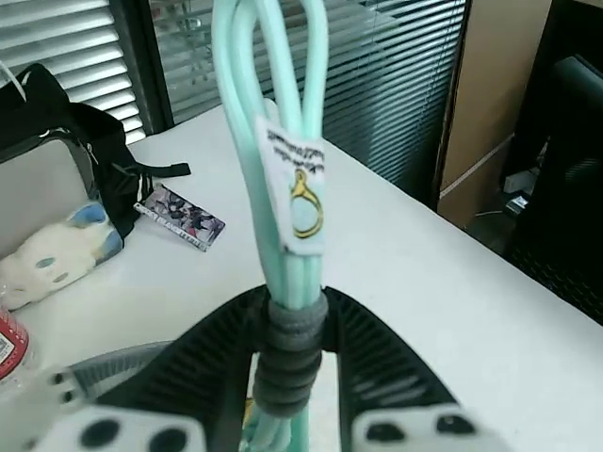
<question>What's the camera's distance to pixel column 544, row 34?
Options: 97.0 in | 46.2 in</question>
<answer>46.2 in</answer>
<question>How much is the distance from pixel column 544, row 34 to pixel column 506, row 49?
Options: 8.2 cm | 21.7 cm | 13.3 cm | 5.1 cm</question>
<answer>21.7 cm</answer>
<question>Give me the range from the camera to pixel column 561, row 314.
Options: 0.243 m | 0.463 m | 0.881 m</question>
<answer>0.463 m</answer>
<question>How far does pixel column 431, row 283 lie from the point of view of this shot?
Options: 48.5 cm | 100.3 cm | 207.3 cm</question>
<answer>48.5 cm</answer>
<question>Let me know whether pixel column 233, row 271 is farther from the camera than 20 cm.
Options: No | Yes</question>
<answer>Yes</answer>
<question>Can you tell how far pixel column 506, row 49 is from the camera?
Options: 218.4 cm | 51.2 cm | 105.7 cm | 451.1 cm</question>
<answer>105.7 cm</answer>
